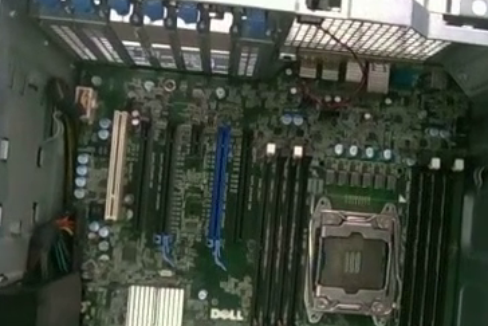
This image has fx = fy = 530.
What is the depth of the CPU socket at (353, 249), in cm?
44.0
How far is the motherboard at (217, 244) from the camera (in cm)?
43.6
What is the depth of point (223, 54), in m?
0.366
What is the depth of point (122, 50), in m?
0.378
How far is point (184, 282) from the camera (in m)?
0.428
